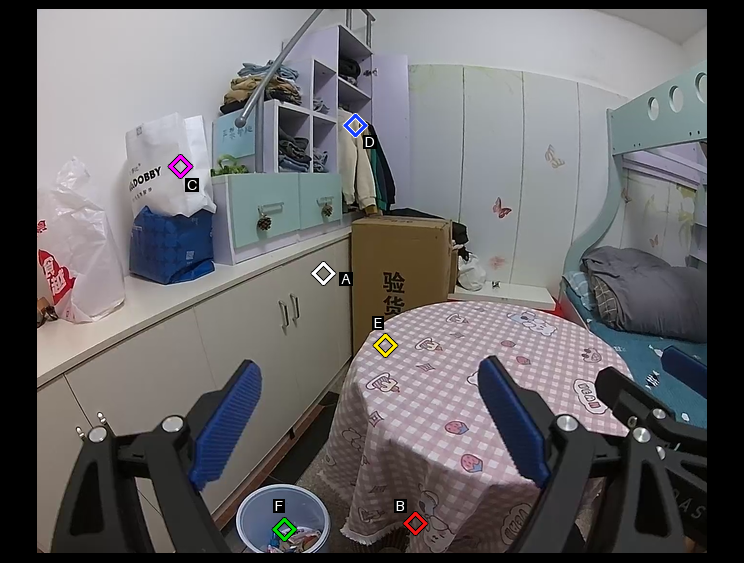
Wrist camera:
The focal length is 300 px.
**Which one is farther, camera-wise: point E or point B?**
Point E

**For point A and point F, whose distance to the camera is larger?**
Point A

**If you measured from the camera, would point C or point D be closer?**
Point C

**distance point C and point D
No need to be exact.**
About 41 inches

